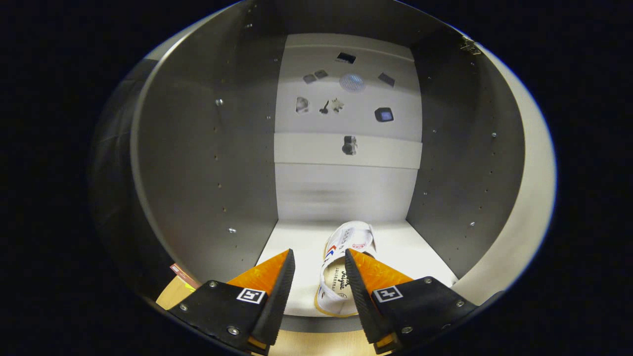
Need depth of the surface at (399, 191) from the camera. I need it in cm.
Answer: 37.6 cm
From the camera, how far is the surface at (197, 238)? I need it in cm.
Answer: 10.2 cm
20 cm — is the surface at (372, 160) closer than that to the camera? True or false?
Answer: false
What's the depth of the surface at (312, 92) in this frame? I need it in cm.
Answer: 31.2 cm
